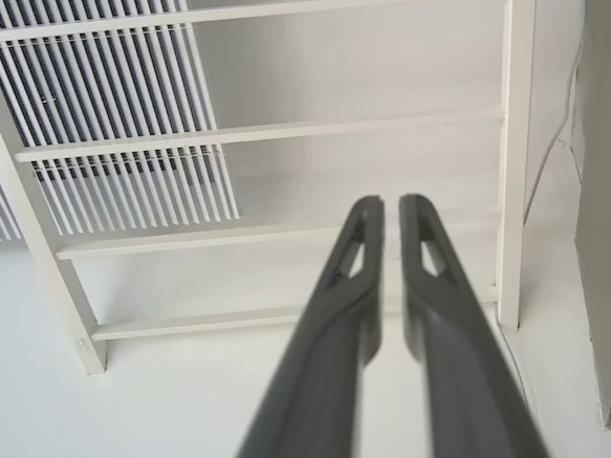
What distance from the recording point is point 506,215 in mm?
883

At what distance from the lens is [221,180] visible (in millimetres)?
971

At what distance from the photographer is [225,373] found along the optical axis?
108.7cm

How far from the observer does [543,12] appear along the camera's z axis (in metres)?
0.877

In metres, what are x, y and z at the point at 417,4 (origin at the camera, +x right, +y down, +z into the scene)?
(0.213, -0.430, 0.926)

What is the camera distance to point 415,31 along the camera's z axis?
956 millimetres

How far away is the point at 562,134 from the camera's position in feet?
3.399

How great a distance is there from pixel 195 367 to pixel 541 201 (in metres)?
0.792

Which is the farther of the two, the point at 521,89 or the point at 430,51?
the point at 430,51

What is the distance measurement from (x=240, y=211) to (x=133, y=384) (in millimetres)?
408

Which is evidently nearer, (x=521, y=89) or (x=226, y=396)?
(x=521, y=89)

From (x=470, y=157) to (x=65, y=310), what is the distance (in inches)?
33.73

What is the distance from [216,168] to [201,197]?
7.1cm

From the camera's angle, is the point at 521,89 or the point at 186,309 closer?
the point at 521,89

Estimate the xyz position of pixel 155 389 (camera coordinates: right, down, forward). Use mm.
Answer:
(-289, 311, 1098)

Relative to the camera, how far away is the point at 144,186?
982 millimetres

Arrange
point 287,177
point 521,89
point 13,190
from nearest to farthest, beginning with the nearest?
point 521,89 < point 13,190 < point 287,177

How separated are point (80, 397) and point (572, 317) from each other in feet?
3.274

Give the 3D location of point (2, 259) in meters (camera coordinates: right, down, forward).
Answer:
(-0.652, 0.061, 1.213)

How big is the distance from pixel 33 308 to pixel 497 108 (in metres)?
1.024

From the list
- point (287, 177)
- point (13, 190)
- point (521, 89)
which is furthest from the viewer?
point (287, 177)

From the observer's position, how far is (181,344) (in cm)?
111.2

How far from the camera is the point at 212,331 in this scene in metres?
1.109
